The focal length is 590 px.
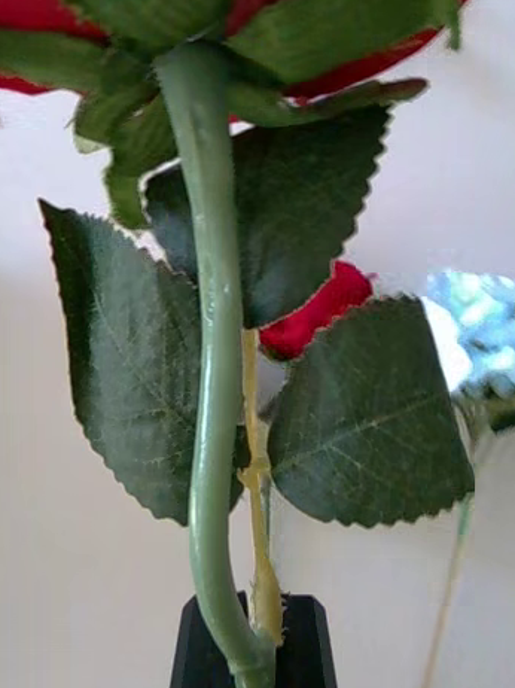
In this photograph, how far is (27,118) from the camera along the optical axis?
1.209 feet

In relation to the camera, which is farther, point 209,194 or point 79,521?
point 79,521

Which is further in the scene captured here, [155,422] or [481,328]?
[481,328]

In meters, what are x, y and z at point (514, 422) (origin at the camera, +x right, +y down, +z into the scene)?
(0.146, 0.044, 0.332)

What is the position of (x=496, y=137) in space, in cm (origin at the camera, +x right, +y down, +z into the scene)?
(16.0, -13.8, 38.3)

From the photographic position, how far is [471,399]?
323 mm

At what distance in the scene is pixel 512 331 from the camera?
271 mm

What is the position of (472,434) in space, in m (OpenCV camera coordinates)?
(0.131, 0.055, 0.358)

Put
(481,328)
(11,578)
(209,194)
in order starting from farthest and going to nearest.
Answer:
(11,578)
(481,328)
(209,194)

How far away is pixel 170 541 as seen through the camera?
1.198 feet

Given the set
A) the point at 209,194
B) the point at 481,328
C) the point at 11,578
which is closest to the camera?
the point at 209,194

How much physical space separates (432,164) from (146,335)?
1.114 ft

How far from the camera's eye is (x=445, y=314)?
281 mm

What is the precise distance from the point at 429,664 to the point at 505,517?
0.104 meters

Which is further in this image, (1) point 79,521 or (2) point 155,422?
(1) point 79,521

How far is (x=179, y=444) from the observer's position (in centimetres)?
9.0

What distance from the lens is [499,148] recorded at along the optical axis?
0.383 metres

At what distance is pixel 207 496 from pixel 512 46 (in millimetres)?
416

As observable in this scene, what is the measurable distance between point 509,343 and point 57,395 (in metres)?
0.261

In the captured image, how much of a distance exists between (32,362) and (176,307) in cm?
30.4

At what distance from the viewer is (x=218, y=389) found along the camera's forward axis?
8.5cm

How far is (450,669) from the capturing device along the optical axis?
1.217ft

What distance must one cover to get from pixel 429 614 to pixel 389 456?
13.51 inches
